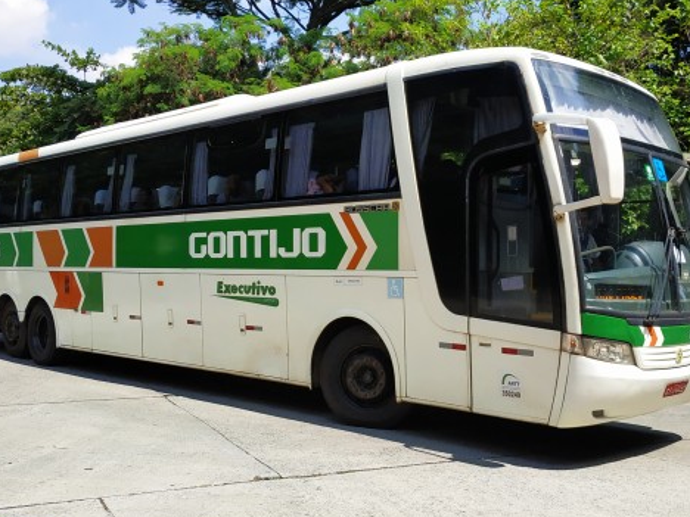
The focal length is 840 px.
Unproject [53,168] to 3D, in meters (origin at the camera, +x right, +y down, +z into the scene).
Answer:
(-4.52, -1.40, 13.04)

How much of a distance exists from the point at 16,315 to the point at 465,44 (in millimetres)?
9443

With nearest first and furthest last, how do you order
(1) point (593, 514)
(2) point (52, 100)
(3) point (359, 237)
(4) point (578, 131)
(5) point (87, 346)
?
1. (1) point (593, 514)
2. (4) point (578, 131)
3. (3) point (359, 237)
4. (5) point (87, 346)
5. (2) point (52, 100)

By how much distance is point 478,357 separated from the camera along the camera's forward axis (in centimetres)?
714

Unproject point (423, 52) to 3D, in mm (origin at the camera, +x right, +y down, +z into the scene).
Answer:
(1571, -4111, 16516)

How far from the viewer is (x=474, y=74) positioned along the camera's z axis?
7302 mm

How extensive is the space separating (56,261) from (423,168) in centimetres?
747

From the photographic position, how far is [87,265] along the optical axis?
12.2 meters

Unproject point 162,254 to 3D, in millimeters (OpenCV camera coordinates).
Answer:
(-2322, -58, 10722)

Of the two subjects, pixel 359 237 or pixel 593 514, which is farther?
pixel 359 237

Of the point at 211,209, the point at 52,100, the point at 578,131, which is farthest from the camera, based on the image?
the point at 52,100

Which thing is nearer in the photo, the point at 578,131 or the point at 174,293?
the point at 578,131

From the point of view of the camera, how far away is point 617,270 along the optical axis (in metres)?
6.75

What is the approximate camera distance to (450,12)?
55.9ft

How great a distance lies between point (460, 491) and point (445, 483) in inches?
8.4

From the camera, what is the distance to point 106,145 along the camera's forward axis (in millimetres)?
11909

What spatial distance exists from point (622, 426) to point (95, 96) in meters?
18.8

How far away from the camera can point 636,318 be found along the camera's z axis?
6.68 metres

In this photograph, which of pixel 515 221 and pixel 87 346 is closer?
pixel 515 221

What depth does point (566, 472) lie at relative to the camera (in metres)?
6.74

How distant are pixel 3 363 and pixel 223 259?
5.79m

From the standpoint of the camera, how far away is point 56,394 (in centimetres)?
1035

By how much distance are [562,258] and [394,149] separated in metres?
2.09
